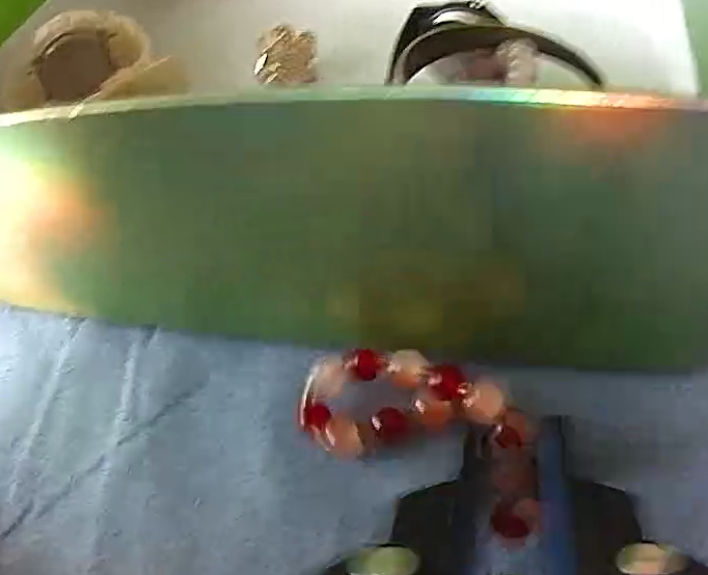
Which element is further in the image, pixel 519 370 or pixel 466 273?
pixel 519 370

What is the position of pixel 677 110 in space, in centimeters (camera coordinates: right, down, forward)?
(4.1, -2.3, 7.3)

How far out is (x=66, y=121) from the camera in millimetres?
108

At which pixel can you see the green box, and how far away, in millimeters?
(318, 214), 110 millimeters

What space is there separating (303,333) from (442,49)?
0.283 ft

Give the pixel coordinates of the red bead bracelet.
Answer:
(409, 402)

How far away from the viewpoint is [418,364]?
0.134 meters

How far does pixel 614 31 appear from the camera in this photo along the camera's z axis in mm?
208

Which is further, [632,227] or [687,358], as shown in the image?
[687,358]

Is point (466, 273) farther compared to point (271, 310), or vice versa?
point (271, 310)

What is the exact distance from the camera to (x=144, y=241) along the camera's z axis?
0.437 feet

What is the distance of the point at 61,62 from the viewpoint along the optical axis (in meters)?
0.238

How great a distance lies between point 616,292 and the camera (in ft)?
0.345

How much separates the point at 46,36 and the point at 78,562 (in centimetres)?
19.6

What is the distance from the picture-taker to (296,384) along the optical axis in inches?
5.92

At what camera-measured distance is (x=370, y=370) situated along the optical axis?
0.138 m

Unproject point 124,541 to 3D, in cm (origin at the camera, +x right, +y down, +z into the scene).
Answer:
(-5.7, 5.8, 13.6)

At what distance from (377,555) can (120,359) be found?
109mm

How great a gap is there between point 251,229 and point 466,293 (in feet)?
0.137
